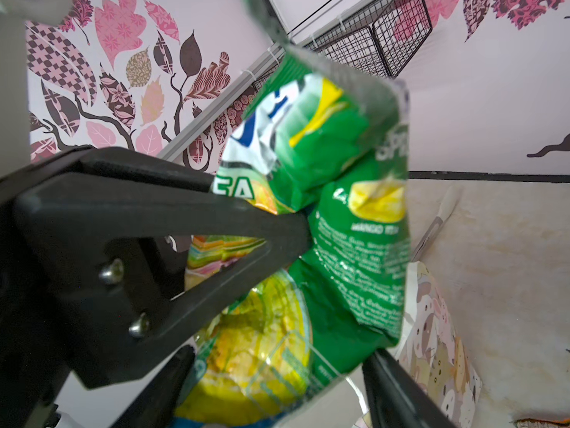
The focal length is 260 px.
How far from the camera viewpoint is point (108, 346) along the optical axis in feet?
0.260

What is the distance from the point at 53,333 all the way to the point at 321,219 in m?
0.082

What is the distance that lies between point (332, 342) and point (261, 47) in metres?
0.769

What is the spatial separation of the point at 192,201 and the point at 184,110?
61.2cm

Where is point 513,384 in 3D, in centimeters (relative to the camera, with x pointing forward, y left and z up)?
(35.3, -30.2, -21.1)

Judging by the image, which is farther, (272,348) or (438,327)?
(438,327)

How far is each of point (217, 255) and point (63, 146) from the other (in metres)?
0.586

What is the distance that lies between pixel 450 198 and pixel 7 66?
0.676m

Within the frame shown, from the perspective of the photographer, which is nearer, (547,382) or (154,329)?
(154,329)

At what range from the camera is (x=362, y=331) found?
0.082 meters

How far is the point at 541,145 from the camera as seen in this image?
51.5 centimetres

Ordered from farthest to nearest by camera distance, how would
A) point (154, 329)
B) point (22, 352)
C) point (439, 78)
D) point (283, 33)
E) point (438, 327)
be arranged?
point (283, 33)
point (439, 78)
point (438, 327)
point (154, 329)
point (22, 352)

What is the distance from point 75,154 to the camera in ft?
0.317

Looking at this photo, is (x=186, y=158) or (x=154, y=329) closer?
(x=154, y=329)

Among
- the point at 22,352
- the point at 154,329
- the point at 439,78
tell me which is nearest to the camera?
the point at 22,352

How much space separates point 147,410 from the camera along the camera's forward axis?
64 mm

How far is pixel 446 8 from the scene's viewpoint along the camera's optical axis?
458 mm

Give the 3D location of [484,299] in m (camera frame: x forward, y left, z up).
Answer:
(0.435, -0.329, -0.131)

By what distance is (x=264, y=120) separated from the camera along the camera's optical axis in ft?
0.215

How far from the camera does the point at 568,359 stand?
34.0 cm

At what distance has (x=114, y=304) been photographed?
0.075m

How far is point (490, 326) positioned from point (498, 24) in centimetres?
46.0

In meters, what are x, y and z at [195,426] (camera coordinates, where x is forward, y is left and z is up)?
(0.069, 0.024, -0.053)
